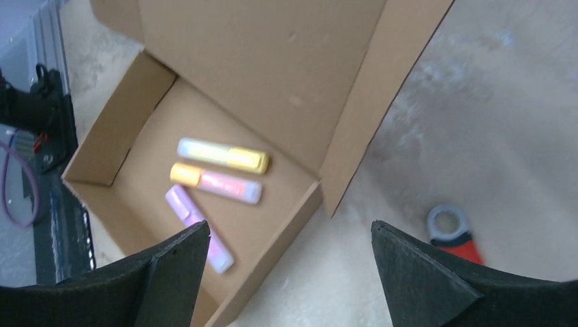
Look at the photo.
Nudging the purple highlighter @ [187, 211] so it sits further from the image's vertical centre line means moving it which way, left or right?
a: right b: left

b

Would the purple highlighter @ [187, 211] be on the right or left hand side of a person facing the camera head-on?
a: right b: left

a

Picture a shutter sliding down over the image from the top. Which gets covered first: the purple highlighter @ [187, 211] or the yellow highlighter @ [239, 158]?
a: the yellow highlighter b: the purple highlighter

a

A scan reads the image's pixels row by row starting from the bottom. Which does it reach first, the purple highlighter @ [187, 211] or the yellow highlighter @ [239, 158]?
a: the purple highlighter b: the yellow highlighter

a

